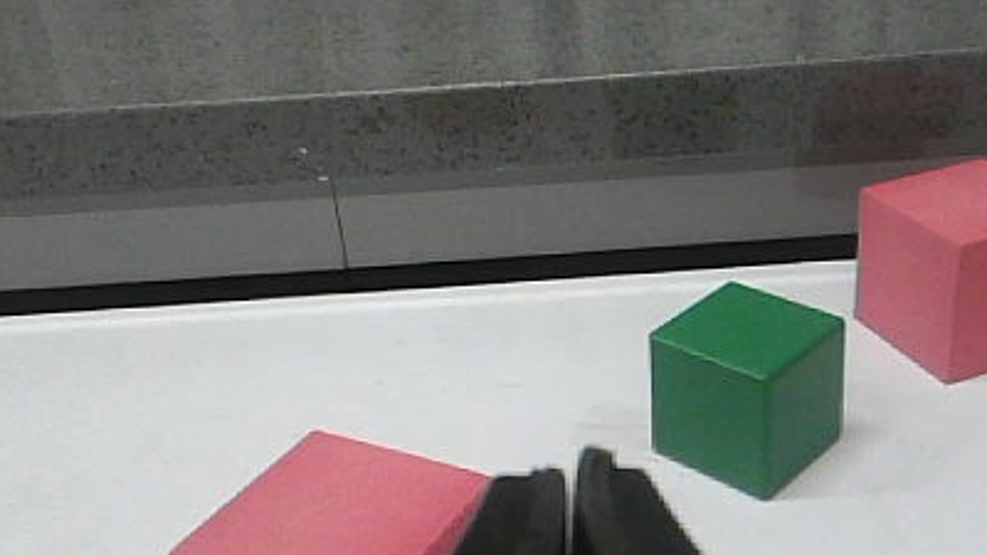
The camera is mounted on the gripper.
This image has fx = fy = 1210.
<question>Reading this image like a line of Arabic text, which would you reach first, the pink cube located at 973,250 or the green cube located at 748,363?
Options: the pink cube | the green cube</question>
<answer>the pink cube</answer>
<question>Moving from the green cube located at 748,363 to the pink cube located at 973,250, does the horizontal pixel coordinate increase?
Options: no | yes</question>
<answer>yes</answer>
